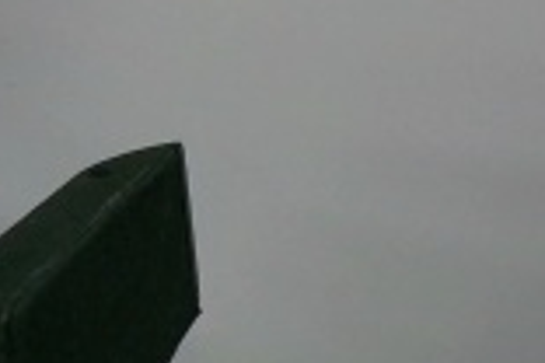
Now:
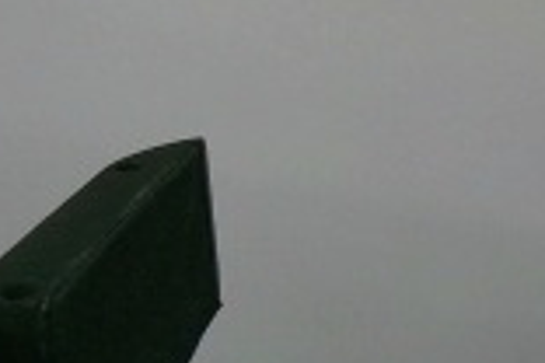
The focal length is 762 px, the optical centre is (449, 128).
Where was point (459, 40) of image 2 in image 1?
out of view
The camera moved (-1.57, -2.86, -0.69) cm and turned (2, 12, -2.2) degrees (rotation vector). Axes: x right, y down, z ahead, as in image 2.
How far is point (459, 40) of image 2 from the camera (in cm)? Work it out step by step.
In image 1: out of view, so can't triangulate
Estimated depth ≈ 28.8 cm
